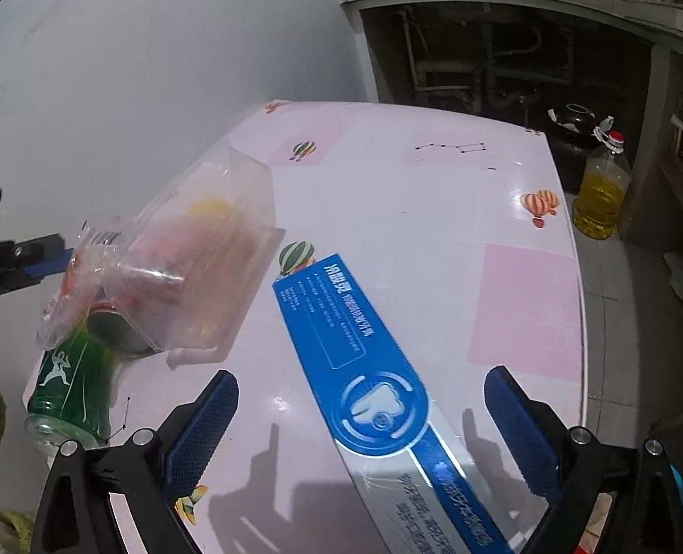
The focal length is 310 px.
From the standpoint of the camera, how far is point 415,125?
0.374 metres

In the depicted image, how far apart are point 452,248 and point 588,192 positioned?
0.845 m

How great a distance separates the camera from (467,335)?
0.174 m

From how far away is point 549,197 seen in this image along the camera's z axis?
233 millimetres

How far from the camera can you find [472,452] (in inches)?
5.07

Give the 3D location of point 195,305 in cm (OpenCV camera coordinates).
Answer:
(-9.9, 1.9, 19.0)

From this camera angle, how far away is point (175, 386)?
198 millimetres

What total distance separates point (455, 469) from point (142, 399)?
231 millimetres

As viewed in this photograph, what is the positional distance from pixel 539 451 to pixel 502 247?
0.180 meters

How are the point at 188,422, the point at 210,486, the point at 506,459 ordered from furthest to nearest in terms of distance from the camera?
1. the point at 210,486
2. the point at 506,459
3. the point at 188,422

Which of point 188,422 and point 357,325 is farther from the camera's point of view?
point 357,325

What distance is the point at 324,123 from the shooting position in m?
0.444

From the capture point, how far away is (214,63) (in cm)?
46.2

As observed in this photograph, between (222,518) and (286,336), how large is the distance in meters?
0.132

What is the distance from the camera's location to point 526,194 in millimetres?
242

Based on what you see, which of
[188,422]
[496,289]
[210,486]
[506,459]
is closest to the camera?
[188,422]

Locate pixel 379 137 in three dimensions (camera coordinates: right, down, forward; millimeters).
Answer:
(48, -184, 369)

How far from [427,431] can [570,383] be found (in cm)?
9.7

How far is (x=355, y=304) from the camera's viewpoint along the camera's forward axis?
171 mm

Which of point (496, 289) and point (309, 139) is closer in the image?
point (496, 289)

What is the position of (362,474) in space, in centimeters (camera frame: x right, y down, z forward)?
(0.8, 8.5, 11.2)

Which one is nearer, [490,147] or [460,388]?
[460,388]

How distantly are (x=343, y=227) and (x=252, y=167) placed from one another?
0.315ft
